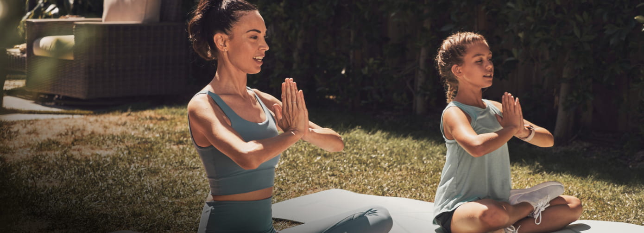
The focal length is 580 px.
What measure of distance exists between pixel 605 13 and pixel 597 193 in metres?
1.39

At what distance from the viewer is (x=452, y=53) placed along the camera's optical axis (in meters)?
2.82

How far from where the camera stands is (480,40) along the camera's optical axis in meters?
2.80

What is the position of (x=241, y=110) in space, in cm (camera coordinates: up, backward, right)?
(2, -206, -28)

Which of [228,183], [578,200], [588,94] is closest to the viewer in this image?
[228,183]

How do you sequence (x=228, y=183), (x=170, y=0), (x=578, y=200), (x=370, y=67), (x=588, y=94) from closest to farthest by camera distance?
(x=228, y=183) < (x=578, y=200) < (x=588, y=94) < (x=370, y=67) < (x=170, y=0)

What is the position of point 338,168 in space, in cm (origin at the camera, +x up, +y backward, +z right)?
(-39, -435, 13)

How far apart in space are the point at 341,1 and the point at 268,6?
2.73 ft

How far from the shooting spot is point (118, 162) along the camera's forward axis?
172 inches

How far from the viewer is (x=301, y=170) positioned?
4285 millimetres

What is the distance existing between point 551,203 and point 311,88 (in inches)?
171

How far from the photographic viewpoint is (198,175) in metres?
4.12

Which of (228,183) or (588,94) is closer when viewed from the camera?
(228,183)

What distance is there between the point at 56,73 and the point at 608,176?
603cm

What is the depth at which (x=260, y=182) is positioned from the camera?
2002 mm

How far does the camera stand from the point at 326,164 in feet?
14.5

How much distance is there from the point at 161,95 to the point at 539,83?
4798 millimetres

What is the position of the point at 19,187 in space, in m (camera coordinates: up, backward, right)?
(-0.14, -1.11, -0.58)

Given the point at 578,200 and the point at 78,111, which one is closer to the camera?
the point at 578,200

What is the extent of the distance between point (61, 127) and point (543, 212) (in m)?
4.57

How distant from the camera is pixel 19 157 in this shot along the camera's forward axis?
444 centimetres

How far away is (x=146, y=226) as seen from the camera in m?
3.10

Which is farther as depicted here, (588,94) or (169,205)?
(588,94)
